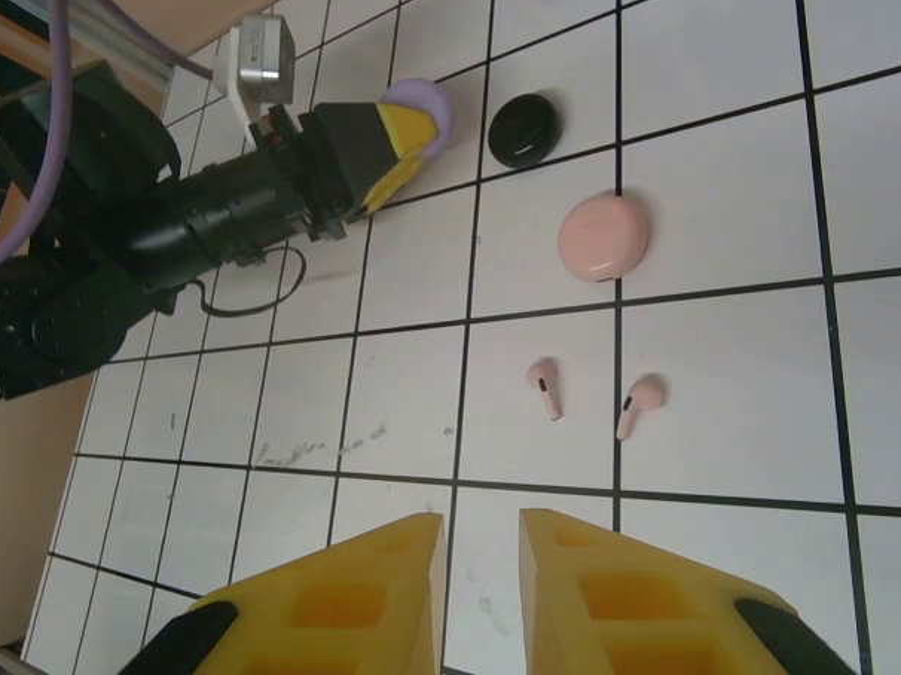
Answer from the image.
Query: How far to the left or right of where the gripper is pointing is the pale pink charging case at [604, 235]? Give it in centimeters.
Result: right: 6.9
Query: If the hand keeps moving straight where it points, how far until the fingertips are level with the pale pink charging case? Give it in centimeters. Digits only.
Result: 23.6
